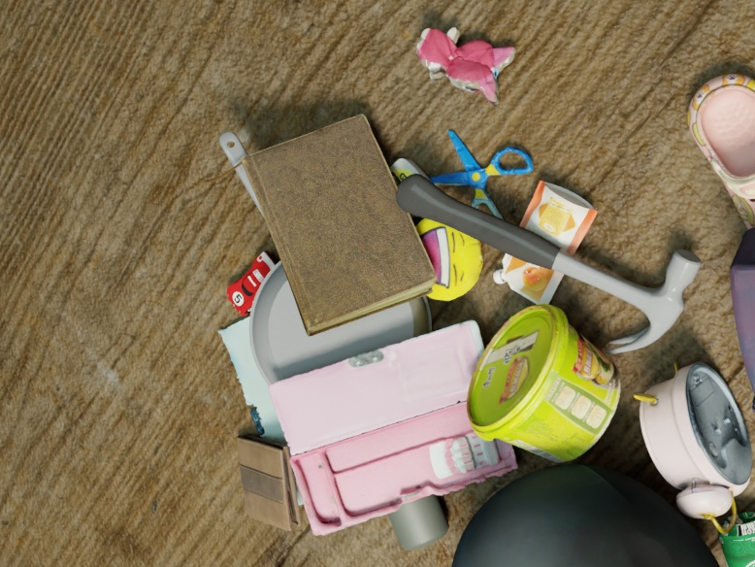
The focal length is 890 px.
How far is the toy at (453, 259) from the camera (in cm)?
96.6
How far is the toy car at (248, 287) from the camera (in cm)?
107.8
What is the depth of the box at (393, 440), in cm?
94.8
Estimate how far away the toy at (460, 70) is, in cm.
93.6
